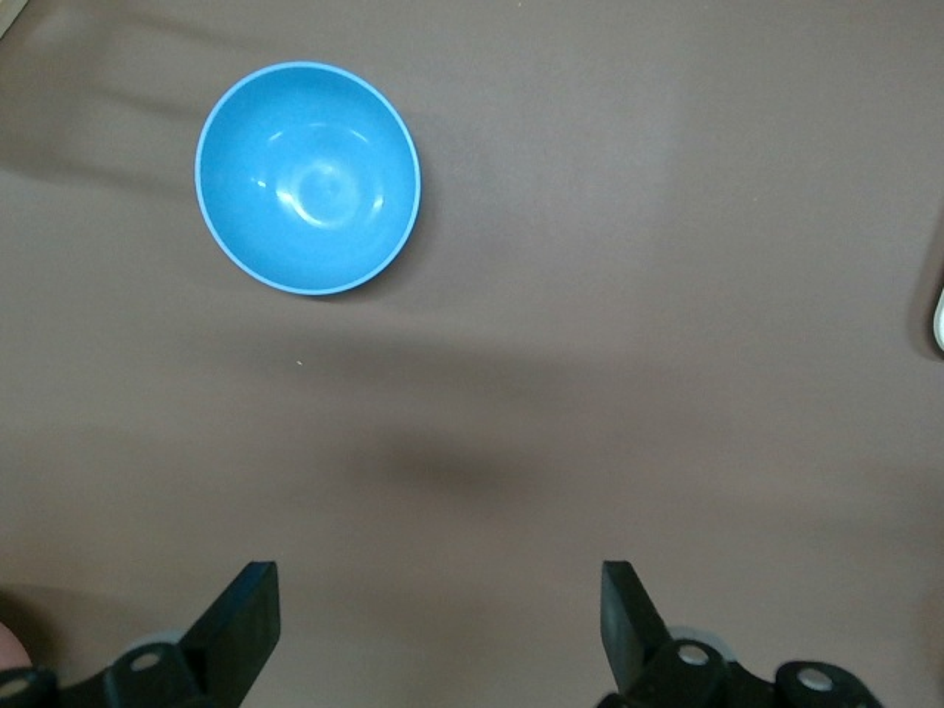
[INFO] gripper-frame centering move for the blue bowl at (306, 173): 102 mm to the left, 166 mm up
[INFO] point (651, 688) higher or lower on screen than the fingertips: lower
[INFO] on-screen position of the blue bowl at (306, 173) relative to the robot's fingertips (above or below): above
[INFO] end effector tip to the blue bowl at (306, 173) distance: 298 mm
